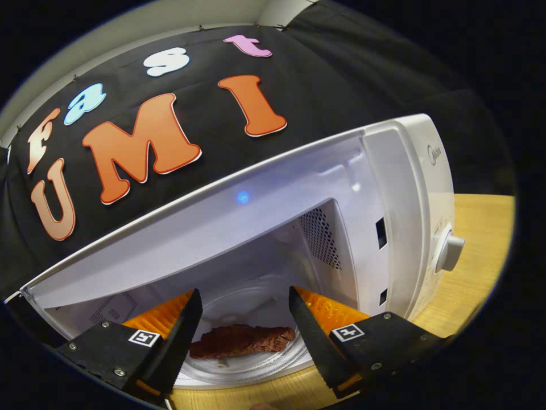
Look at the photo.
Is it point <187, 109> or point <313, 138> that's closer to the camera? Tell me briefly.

Point <187, 109> and point <313, 138> differ in depth, and the closer of them is point <187, 109>.

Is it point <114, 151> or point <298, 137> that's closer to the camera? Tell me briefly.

Point <114, 151> and point <298, 137> differ in depth, and the closer of them is point <114, 151>.

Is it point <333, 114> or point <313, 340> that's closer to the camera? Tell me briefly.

Point <333, 114> and point <313, 340> differ in depth, and the closer of them is point <313, 340>.

